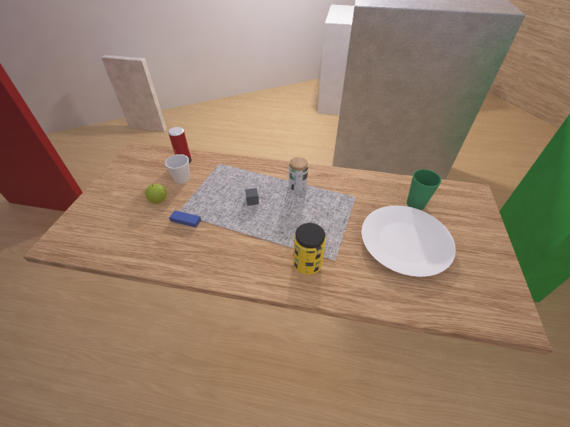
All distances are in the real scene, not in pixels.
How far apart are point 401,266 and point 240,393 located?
3.176ft

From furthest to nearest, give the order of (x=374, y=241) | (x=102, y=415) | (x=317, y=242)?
(x=102, y=415) → (x=374, y=241) → (x=317, y=242)

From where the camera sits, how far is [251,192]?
998mm

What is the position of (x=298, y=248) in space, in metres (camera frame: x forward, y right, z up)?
(0.762, 0.034, -0.084)

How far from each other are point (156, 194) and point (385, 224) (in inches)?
28.16

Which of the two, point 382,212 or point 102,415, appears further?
point 102,415

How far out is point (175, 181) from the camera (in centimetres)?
108.8

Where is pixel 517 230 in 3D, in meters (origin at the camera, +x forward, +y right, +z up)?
(1.641, 1.217, -0.088)

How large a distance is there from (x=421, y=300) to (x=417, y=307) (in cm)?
2.4

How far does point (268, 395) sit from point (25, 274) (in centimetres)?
152.7

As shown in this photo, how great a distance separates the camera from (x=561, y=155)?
1398 mm

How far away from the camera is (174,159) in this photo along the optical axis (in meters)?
1.082

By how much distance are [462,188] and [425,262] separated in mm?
384

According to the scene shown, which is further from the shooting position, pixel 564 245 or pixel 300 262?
pixel 564 245

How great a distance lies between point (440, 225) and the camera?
36.64 inches

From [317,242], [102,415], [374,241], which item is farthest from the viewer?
[102,415]

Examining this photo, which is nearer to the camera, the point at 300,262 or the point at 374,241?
the point at 300,262

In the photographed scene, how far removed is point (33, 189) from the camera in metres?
1.995

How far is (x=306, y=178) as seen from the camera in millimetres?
1029

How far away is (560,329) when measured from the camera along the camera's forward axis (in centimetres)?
155.8

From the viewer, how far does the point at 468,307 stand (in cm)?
77.3

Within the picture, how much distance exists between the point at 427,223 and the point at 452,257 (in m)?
0.135

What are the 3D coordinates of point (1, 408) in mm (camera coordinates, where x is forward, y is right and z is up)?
(1322, -1194, -824)
